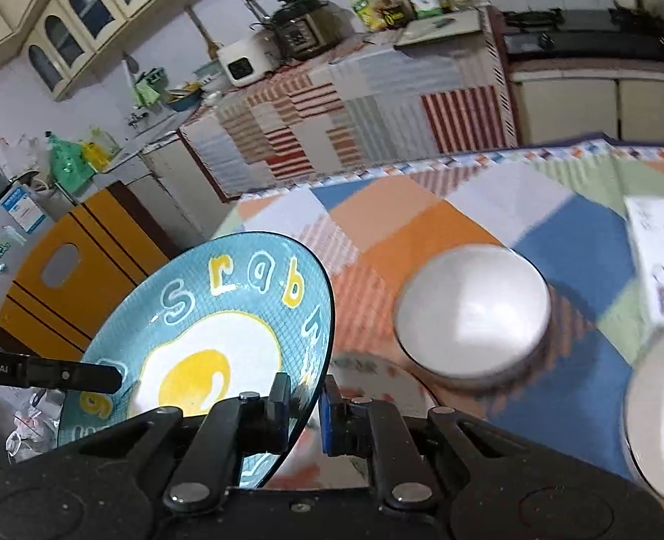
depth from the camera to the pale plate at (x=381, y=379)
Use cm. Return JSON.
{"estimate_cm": 28.0}
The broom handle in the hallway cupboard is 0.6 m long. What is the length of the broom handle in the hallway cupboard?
0.6 m
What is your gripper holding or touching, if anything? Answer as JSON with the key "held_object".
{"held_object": "blue plate with a fried egg design"}
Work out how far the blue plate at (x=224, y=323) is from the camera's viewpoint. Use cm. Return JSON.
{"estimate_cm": 21.1}
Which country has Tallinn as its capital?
Estonia
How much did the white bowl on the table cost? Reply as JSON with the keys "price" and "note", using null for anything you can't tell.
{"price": null, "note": "The price can't be told from the photo."}
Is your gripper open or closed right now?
Nearly closed
